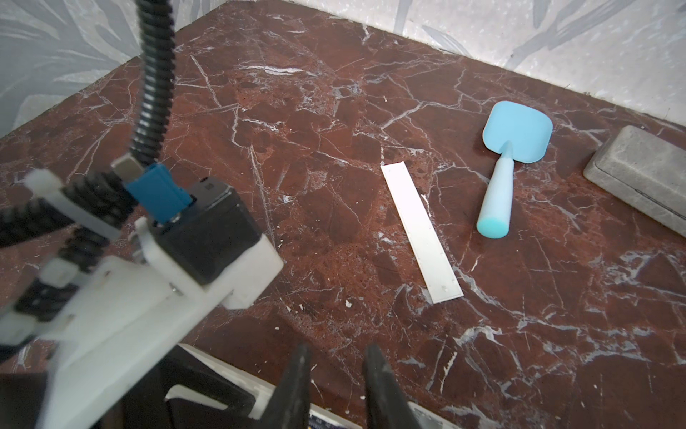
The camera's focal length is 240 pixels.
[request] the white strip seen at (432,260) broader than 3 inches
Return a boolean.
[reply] false
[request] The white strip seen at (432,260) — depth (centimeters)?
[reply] approx. 23.2 centimeters
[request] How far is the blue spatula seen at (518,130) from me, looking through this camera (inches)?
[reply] approx. 11.7 inches
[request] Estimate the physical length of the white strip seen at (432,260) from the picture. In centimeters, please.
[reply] approx. 14.9 centimeters
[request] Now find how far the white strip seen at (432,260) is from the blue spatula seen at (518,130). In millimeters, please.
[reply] approx. 201 millimeters
